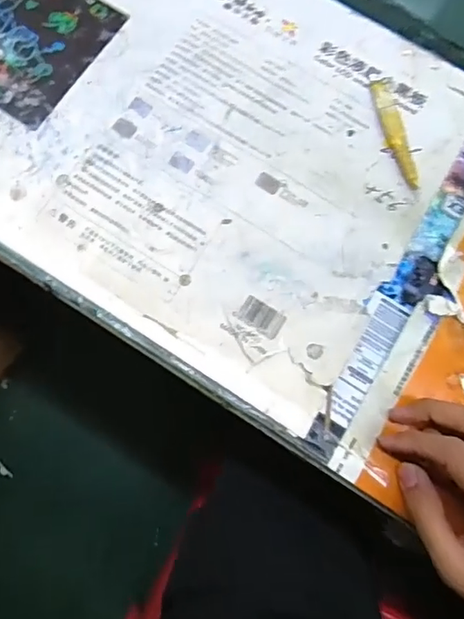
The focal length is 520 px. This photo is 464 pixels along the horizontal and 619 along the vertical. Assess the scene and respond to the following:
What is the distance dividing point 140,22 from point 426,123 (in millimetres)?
280

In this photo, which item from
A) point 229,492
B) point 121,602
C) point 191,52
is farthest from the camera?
point 121,602

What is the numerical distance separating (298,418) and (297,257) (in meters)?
0.129

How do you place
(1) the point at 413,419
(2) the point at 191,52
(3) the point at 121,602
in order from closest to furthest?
(1) the point at 413,419
(2) the point at 191,52
(3) the point at 121,602

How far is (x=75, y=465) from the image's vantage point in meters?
1.133

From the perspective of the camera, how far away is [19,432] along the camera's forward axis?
3.618 ft

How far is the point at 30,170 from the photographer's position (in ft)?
1.362

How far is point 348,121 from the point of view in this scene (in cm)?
46.7

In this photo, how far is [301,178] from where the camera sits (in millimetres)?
452

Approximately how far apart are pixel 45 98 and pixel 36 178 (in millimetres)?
77

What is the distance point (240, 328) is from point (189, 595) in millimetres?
268

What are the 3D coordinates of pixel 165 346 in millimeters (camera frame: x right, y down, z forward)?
(-53, 28, 407)

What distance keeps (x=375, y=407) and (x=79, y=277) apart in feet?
0.837

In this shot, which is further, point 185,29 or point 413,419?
point 185,29

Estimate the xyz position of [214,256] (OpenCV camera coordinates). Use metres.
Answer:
(-0.015, -0.045, 0.425)

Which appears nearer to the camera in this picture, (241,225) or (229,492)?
(241,225)

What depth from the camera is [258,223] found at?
17.20 inches

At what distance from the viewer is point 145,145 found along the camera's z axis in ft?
1.427

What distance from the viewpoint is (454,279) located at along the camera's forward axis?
0.446 meters

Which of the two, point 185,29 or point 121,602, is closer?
point 185,29

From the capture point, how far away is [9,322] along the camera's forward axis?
3.540 ft

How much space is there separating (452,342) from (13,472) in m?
0.959

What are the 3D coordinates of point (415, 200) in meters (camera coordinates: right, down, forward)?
(0.157, -0.096, 0.456)
